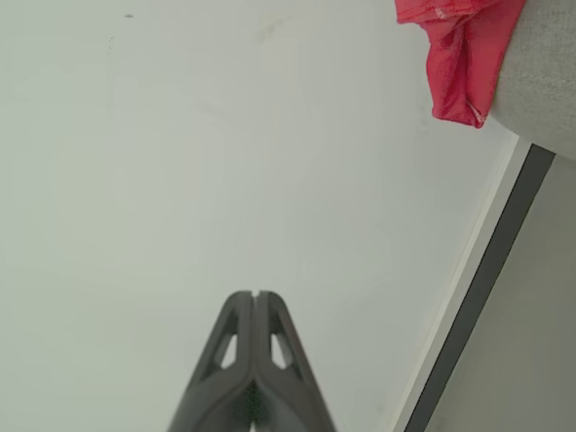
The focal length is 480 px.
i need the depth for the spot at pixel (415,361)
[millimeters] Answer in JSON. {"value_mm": 820}
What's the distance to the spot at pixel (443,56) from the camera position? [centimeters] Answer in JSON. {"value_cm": 34.7}
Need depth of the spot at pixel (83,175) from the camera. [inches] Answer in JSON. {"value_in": 24.7}
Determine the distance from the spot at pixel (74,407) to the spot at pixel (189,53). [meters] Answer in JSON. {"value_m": 0.592}
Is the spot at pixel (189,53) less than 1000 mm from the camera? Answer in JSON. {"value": true}
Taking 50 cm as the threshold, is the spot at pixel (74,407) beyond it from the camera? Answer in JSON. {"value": true}
